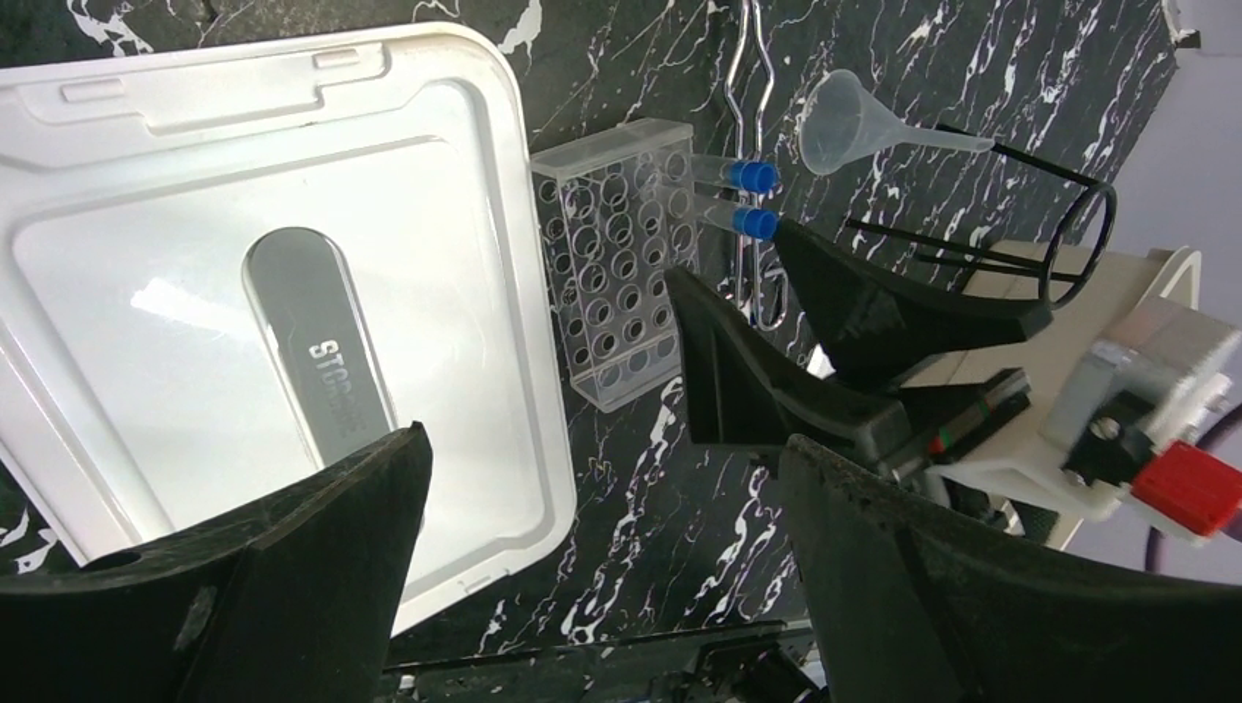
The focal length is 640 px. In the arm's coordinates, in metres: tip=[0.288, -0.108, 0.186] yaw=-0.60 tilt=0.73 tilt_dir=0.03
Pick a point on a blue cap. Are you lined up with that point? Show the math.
Blue cap: at (756, 223)
Spot straight below the gripper: (385, 262)
Offset right in the image: about 0.137 m
Offset up in the image: about 0.011 m
Image right, in the arm's axes = (cos(yaw), sin(yaw)) = (cos(-0.60), sin(-0.60)) = (0.825, -0.565)
Image up, in the arm's axes = (-sin(yaw), cos(yaw)) = (0.565, 0.825)
Move = offset right * image right + offset up * image up = 0.137 * (0.825, -0.565) + 0.011 * (0.565, 0.825) = (0.119, -0.068) m
New position = tip + move = (0.288, -0.108) + (0.119, -0.068) = (0.407, -0.176) m
Distance to move = sqrt(0.119^2 + (-0.068)^2) = 0.137 m
Lined up (within 0.02 m)? 0.137 >= 0.02, so no
